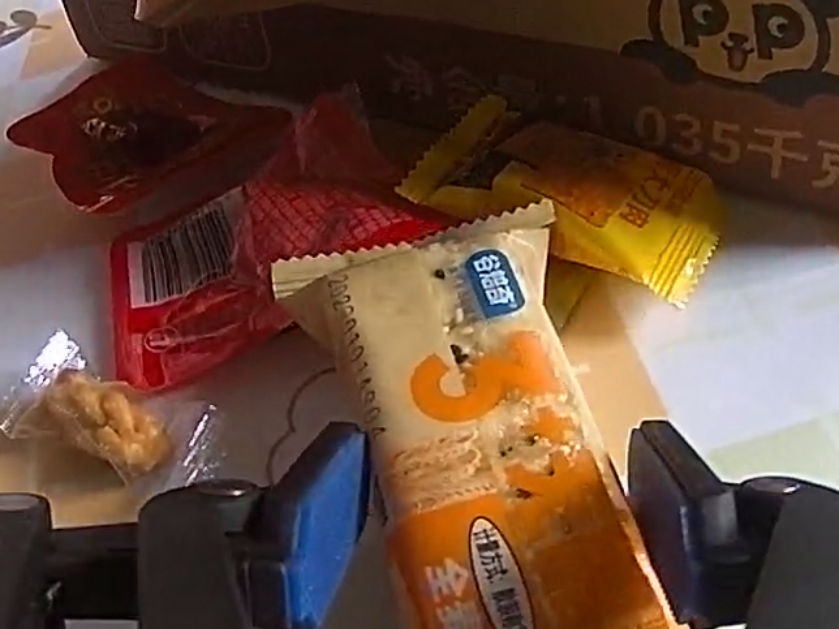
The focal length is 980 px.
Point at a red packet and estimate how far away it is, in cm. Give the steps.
Pixel: (192, 300)
Edges: (114, 332), (386, 160)
Size in the image = sqrt((386 - 114)^2 + (332 - 160)^2) = 322 px
Real size: about 7.9 cm
Distance from the camera = focal length * real size / size in the image = 980 * 7.9 / 322 = 24.0 cm
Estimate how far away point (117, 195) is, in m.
0.25
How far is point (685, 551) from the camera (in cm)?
9.6
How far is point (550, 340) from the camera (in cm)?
14.5
